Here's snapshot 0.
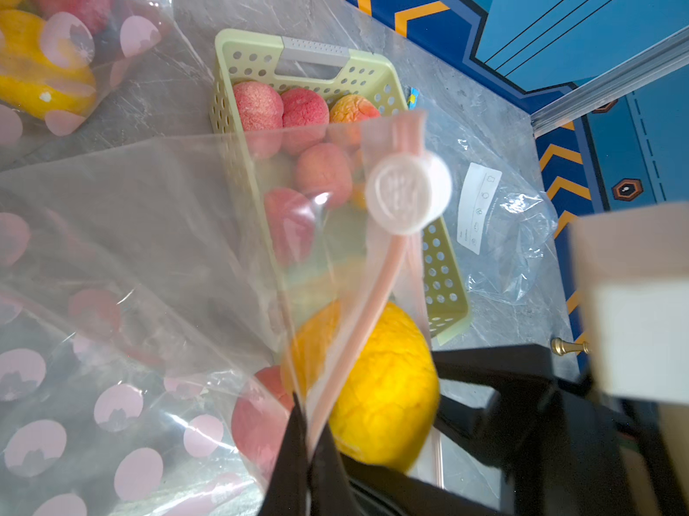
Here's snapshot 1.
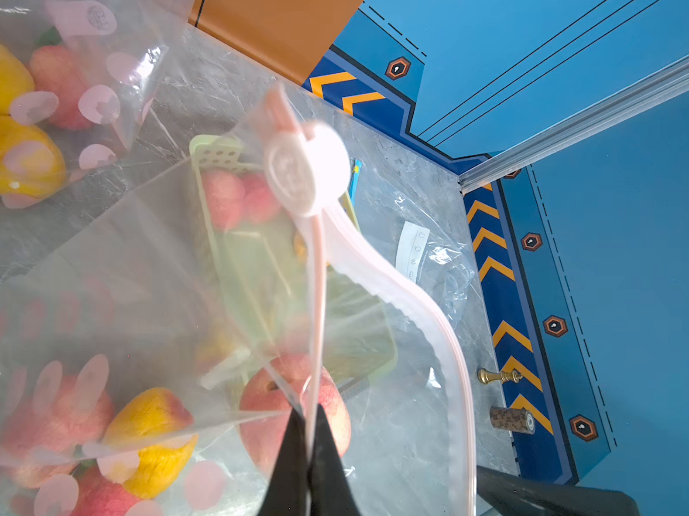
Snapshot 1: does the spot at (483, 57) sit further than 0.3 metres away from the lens Yes.
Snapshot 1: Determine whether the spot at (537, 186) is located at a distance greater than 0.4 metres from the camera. Yes.
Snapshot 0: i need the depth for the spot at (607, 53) About 0.649 metres.
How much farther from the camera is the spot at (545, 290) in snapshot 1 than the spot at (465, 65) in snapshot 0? 0.133 metres.
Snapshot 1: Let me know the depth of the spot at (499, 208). About 0.881 metres.
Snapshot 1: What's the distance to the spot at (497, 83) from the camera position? About 0.638 metres.
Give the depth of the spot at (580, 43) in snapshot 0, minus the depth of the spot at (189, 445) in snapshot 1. 0.411 metres.
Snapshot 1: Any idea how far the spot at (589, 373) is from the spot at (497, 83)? About 0.603 metres.
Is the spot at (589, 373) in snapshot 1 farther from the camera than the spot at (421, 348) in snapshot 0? Yes.
